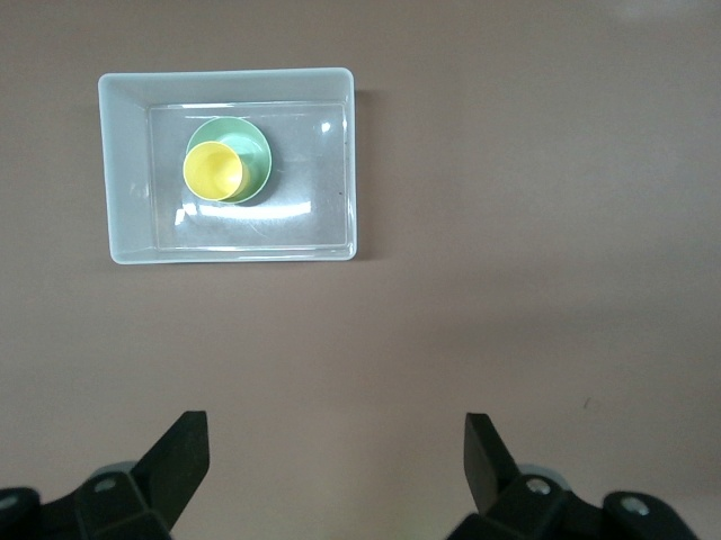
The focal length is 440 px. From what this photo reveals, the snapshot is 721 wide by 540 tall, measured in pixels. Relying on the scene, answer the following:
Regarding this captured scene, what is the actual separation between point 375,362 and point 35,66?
668 millimetres

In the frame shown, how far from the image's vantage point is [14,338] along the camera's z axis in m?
0.672

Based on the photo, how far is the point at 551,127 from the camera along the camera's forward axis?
25.35 inches

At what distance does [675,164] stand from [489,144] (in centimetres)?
28.3

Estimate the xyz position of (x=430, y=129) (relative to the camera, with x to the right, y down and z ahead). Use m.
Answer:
(0.099, -0.214, 0.644)

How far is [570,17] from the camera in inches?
24.80

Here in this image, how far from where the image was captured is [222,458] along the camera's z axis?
0.691 metres

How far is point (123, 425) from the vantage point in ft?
2.249

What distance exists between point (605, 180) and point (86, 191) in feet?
2.565

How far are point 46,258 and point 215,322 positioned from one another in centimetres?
27.5

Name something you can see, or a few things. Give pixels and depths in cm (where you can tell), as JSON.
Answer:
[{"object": "clear bin", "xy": [118, 168]}, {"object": "bowl", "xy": [254, 150], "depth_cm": 64.6}, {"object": "cup", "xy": [213, 170], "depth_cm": 57.3}]

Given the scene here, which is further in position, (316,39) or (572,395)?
(572,395)

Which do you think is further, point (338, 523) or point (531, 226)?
point (338, 523)

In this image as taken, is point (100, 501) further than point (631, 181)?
No

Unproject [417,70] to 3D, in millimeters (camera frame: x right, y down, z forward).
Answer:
(78, -300, 637)

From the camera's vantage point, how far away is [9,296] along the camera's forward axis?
666mm

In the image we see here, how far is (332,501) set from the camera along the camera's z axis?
698 millimetres

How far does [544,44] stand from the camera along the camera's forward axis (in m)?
0.633
